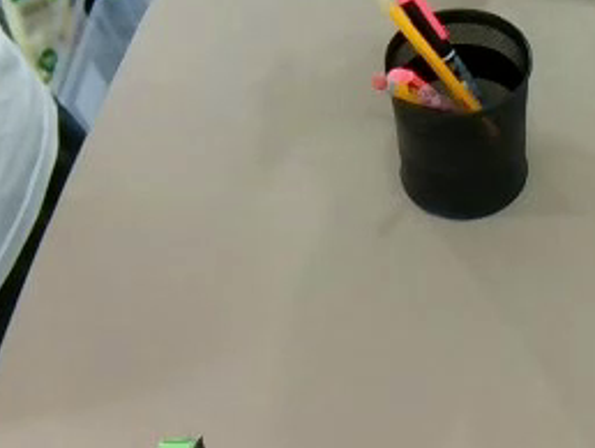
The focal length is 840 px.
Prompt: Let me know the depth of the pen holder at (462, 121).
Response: 43.4 cm

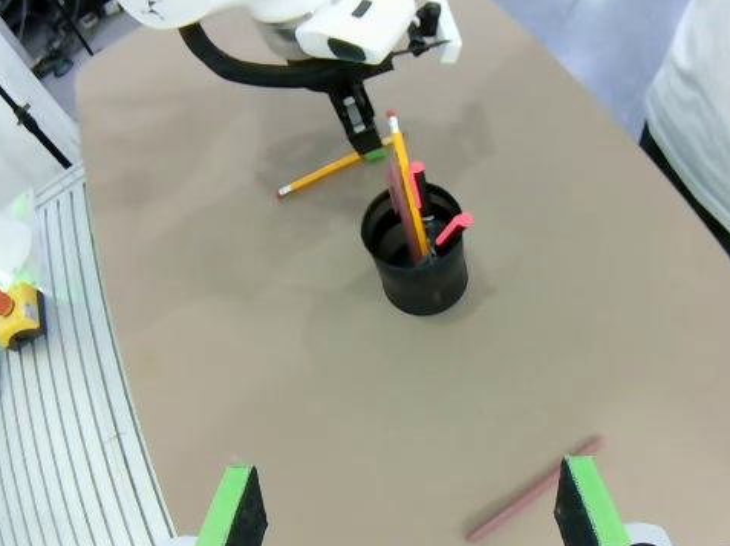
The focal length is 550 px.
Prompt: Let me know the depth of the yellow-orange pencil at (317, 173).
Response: 60.3 cm

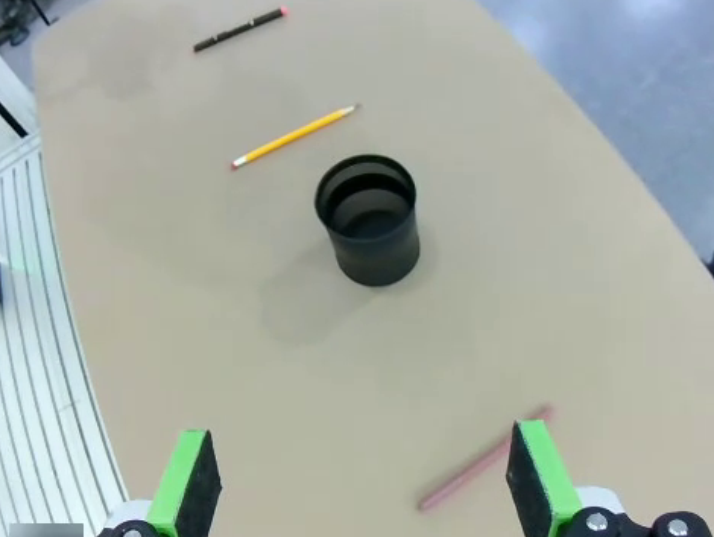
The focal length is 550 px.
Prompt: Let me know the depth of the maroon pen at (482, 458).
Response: 44.2 cm

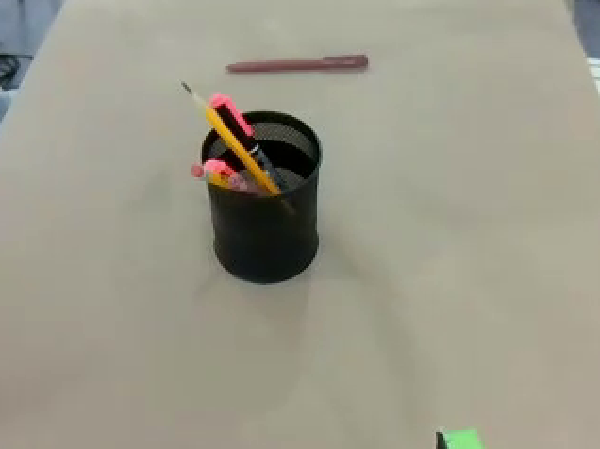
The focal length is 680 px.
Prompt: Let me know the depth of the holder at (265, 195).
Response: 44.2 cm

